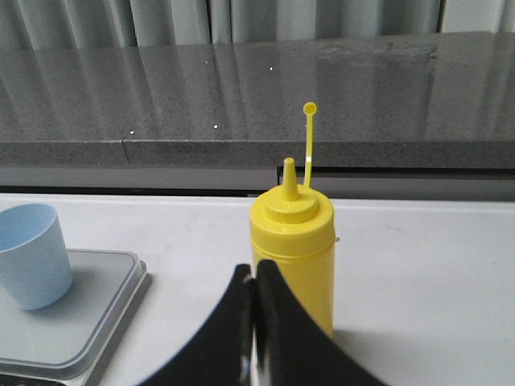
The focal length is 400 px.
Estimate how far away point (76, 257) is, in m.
0.45
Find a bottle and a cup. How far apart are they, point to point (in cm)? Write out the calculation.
Bottle: at (292, 216), depth ≈ 26.7 cm
Cup: at (35, 263), depth ≈ 35.6 cm
Offset across the image ≈ 22.7 cm
Depth offset = 35.6 - 26.7 = 8.9 cm
Straight-line distance = sqrt(offset across the image^2 + depth offset^2) = sqrt(22.7^2 + 8.9^2) = 24.4 cm
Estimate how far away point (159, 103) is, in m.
0.71
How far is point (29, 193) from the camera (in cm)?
66.6
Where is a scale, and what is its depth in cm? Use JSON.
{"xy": [56, 342], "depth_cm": 35.7}
